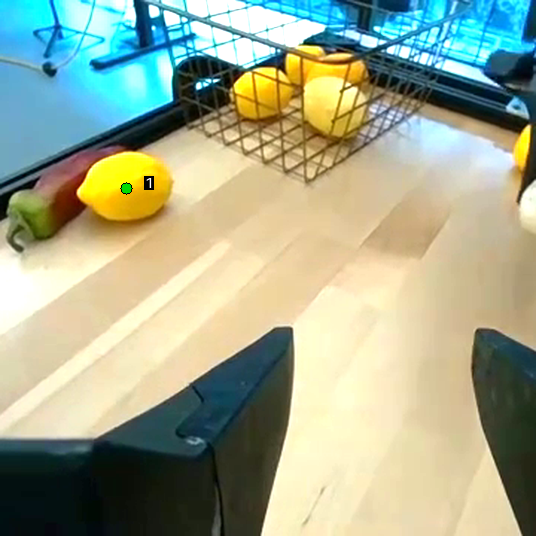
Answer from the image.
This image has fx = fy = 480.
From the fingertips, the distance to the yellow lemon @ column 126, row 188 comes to thirty-one centimetres.
